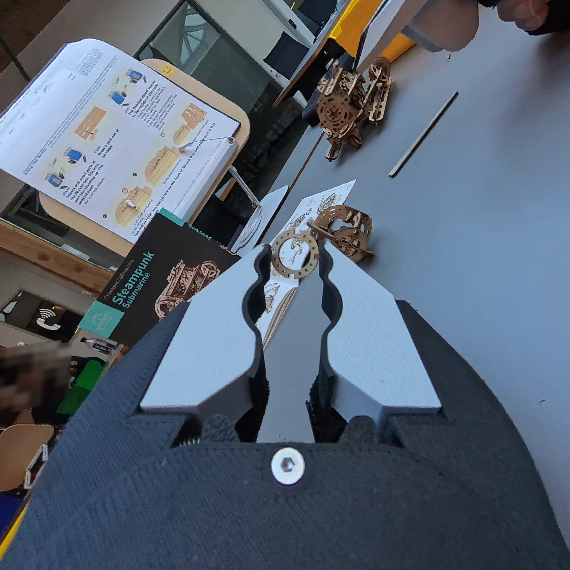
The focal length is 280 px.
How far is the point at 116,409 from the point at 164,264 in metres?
0.393

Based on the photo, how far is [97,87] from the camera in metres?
0.482

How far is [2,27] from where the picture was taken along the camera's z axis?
299.0cm

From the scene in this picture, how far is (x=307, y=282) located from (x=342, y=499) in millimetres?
263

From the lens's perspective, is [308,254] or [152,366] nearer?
[152,366]

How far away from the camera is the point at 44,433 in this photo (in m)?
1.697

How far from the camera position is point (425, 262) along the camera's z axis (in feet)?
0.614

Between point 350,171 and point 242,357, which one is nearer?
point 242,357

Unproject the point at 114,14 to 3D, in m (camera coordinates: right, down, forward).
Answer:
(-2.111, -3.379, 3.405)

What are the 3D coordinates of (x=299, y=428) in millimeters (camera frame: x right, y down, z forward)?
(11, 103, 208)

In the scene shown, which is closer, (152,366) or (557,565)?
(557,565)

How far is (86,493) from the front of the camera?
0.054m

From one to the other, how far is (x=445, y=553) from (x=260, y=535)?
27 millimetres

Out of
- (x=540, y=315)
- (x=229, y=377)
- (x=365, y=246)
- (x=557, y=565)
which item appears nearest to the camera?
(x=557, y=565)

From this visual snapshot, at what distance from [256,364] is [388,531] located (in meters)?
0.042

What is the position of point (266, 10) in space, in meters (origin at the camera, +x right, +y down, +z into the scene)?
(-0.283, -4.360, 4.224)

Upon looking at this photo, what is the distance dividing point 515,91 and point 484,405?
250 millimetres

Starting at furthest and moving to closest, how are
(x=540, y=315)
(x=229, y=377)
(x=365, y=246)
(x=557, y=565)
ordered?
(x=365, y=246) → (x=540, y=315) → (x=229, y=377) → (x=557, y=565)

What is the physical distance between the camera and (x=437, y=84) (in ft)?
0.951

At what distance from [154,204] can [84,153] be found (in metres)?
0.140

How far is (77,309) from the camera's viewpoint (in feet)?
13.015

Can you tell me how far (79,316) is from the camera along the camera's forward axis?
3.956 metres

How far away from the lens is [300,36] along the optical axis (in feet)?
14.619
